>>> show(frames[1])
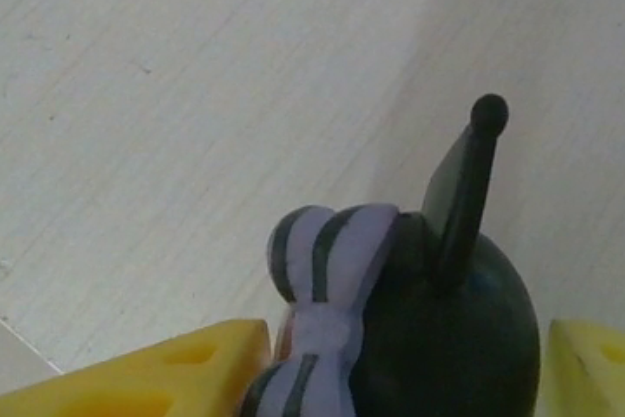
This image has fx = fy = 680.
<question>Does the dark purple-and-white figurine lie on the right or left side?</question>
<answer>right</answer>
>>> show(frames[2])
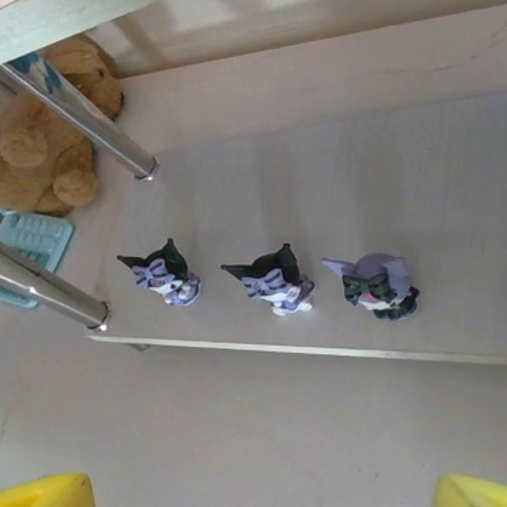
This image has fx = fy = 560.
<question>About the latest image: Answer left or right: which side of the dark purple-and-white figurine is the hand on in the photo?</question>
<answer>right</answer>
